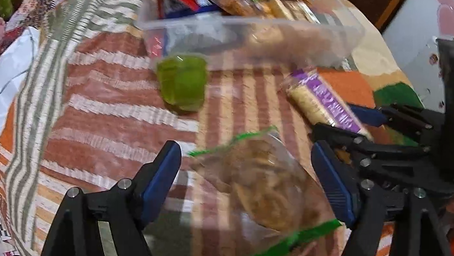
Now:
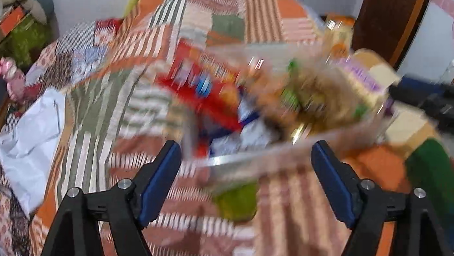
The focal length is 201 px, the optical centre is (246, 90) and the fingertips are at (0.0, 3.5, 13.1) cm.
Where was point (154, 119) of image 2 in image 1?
[119, 20]
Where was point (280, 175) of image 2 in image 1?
[234, 73]
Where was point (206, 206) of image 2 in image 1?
[151, 97]
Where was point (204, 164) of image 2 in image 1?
[155, 25]
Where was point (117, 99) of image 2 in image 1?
[89, 6]
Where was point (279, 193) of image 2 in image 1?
[232, 89]
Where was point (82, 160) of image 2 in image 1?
[45, 66]
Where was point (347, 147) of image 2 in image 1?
[312, 56]
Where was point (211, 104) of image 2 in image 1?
out of view
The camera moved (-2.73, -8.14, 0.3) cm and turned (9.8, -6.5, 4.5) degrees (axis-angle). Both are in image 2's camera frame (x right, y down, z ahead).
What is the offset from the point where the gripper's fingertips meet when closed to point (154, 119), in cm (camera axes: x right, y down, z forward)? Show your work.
Same point in image 1: (119, 20)
Lens distortion: too large to triangulate
Depth ≈ 25.3 cm
Right of the camera ≈ -12.7 cm
Down from the camera ≈ 4.0 cm
From the fingertips = (right, down, depth) − fingertips = (-12.7, 4.0, 25.3) − (0.0, 3.5, 13.1) = (-12.7, 0.5, 12.2) cm
Between the fingers? no
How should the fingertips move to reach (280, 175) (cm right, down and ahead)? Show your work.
Same point in image 1: (234, 73)
Lens distortion: too large to triangulate
Depth ≈ 21.9 cm
Right of the camera ≈ 3.9 cm
Down from the camera ≈ 10.0 cm
From the fingertips = (right, down, depth) − fingertips = (3.9, 10.0, 21.9) − (0.0, 3.5, 13.1) = (3.9, 6.5, 8.8) cm
Between the fingers? no
